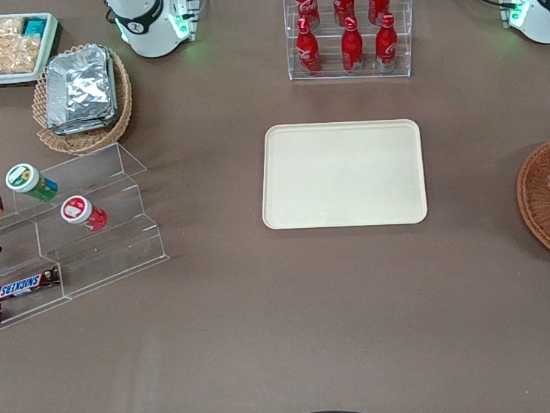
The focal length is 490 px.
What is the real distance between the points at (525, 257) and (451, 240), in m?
0.162
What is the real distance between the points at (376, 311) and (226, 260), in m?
0.347
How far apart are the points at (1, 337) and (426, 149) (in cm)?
102.1
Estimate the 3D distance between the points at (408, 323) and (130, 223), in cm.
66.6
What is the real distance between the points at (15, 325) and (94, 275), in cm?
18.6
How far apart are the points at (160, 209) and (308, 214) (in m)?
0.349
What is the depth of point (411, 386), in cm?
96.8
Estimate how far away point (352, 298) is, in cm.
103.9
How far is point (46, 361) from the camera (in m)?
1.013
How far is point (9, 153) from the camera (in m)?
1.210
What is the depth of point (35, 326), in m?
1.046
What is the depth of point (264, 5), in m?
1.357
